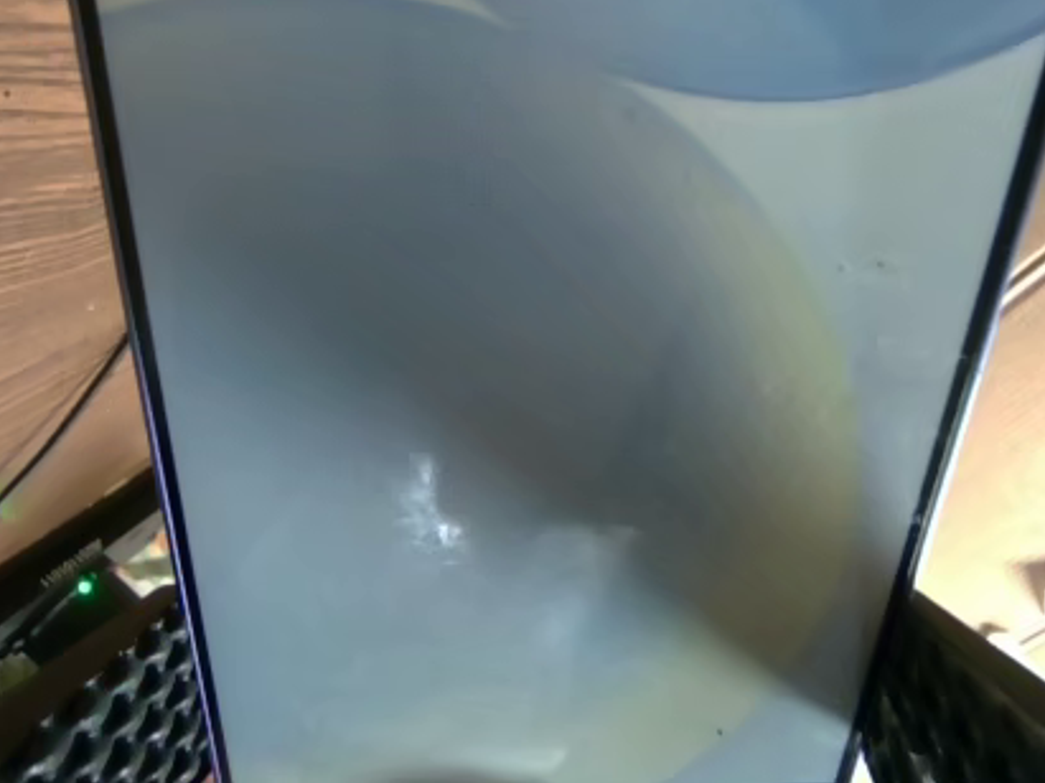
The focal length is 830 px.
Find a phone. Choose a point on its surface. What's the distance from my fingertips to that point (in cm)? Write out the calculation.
Where the fingertips would meet: pixel (505, 634), depth ~ 9.5 cm
Phone: pixel (570, 148), depth ~ 7.0 cm
Ahead = object depth - fingertip depth = 7.0 - 9.5 = -2.5 cm
Right of the fingertips ~ 0.6 cm
Down from the fingertips ~ -5.0 cm
Distance = sqrt(ahead**2 + right**2 + down**2) = sqrt((-2.5)**2 + 0.6**2 + (-5.0)**2) = 5.6 cm
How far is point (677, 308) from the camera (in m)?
0.075
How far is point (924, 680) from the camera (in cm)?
8.2
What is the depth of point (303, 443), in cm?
8.2
